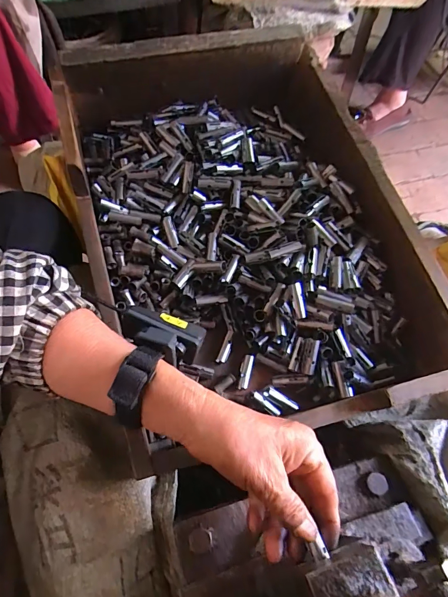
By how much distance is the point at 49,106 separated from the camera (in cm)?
77.7

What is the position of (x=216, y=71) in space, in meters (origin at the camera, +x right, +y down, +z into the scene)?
(-0.012, -0.290, 0.490)

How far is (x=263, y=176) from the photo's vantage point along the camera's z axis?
0.454 metres

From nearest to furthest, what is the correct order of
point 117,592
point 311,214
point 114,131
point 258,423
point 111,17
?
point 258,423 < point 117,592 < point 311,214 < point 114,131 < point 111,17

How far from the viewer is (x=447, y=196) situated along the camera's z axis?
1.152 metres

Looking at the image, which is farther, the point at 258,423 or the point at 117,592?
the point at 117,592

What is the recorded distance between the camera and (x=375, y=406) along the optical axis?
347 millimetres

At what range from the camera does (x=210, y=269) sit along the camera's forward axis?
16.01 inches

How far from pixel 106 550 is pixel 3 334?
209 mm

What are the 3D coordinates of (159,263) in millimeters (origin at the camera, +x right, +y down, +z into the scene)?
(-74, -39, 417)

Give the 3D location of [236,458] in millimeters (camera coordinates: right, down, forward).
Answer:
(8, 108, 249)

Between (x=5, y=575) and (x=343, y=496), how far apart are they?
603mm

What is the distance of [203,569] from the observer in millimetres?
290

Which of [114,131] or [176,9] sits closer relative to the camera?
[114,131]

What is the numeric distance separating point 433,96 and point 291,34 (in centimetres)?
120.1

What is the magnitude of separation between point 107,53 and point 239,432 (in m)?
0.428

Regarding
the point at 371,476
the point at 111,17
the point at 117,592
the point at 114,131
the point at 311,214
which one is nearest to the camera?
the point at 117,592

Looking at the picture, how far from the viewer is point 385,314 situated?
1.393 ft

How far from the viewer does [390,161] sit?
1.229 metres

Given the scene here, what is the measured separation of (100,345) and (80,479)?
0.512 feet

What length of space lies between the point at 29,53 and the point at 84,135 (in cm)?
42.7

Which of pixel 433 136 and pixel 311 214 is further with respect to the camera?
pixel 433 136

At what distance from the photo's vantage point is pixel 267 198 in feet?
1.444
